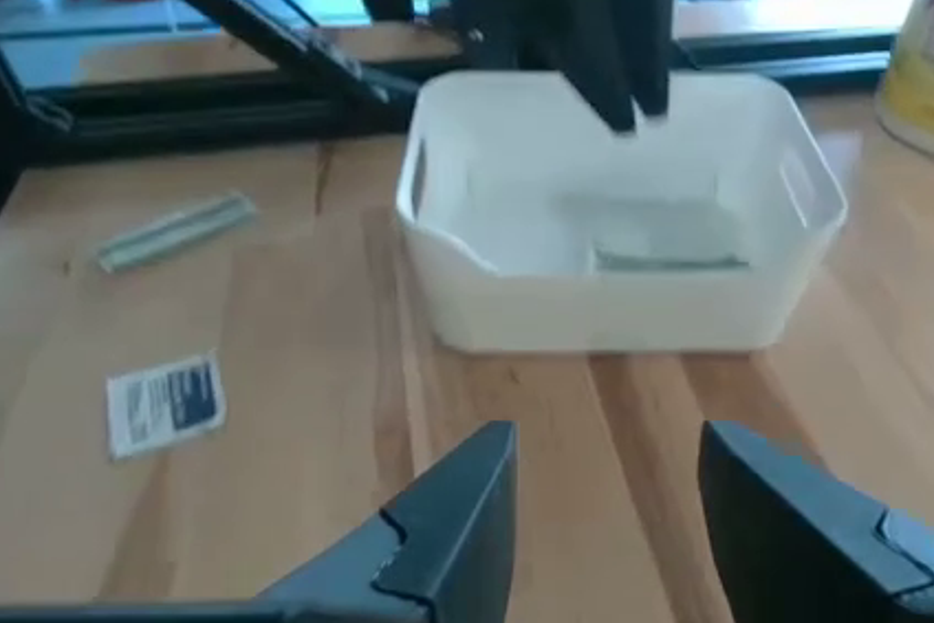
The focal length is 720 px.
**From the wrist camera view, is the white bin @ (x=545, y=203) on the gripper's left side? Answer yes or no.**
Yes.

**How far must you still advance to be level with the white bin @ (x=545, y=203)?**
33.7 centimeters.

